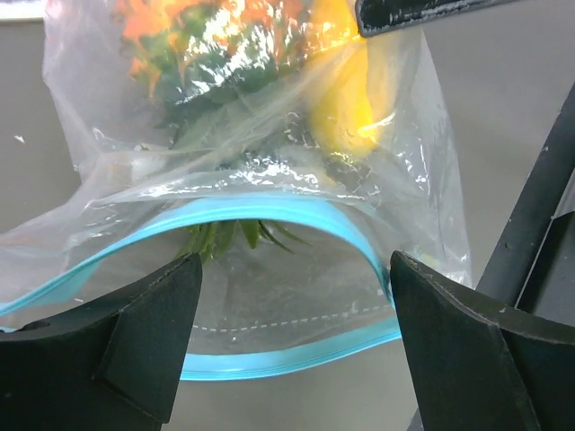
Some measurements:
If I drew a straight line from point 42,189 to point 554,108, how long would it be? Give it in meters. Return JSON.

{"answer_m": 0.381}

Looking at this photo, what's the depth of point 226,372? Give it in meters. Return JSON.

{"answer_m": 0.190}

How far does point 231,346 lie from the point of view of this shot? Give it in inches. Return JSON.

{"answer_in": 7.9}

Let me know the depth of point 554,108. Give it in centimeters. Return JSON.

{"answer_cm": 28.1}

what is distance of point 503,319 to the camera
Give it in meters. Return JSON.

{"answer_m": 0.078}

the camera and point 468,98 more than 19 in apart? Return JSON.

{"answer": false}

